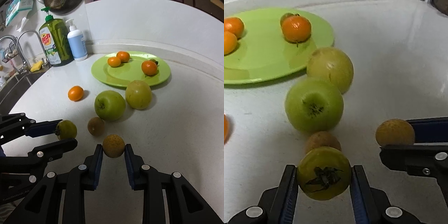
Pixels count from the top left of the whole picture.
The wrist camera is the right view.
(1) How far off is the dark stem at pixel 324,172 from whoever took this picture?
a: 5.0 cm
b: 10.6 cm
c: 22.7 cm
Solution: b
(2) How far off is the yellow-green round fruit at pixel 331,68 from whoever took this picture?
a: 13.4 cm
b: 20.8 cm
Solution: b
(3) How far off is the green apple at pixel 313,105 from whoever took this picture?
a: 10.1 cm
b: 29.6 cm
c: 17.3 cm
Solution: c
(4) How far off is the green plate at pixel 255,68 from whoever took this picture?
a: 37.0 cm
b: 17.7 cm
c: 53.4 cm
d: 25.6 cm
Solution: d
